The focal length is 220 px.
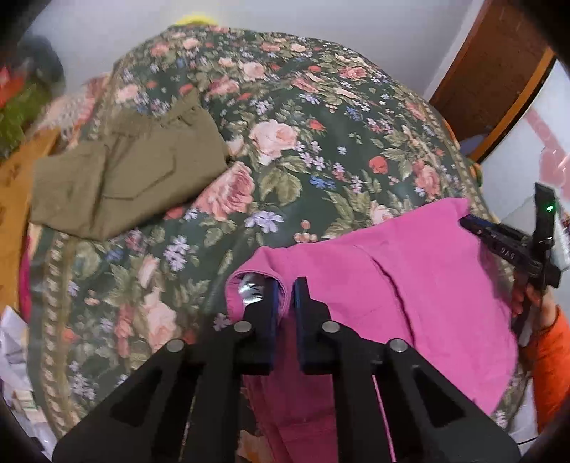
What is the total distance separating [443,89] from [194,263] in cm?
248.0

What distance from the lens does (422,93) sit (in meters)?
1.658

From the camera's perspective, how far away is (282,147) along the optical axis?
0.204 meters

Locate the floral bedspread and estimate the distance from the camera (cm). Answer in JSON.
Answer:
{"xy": [320, 150], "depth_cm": 21.7}

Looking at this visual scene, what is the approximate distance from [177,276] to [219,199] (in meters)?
0.074

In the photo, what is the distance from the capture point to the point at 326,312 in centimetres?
8.8

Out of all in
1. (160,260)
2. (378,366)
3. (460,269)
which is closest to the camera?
(378,366)

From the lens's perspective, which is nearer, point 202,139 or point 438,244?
point 438,244

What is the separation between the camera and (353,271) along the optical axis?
138 millimetres

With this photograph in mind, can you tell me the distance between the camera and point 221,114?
0.868ft

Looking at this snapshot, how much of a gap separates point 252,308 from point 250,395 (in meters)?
0.056

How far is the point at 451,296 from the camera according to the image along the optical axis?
15.6 cm

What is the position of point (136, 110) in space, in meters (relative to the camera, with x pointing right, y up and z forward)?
(-0.266, 0.211, 0.278)

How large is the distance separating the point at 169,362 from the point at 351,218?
0.178 meters

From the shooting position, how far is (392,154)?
249 mm

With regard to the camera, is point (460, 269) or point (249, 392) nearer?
point (249, 392)

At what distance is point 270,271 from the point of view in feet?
0.386

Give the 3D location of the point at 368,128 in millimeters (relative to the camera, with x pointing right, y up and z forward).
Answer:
(108, 134, 255)
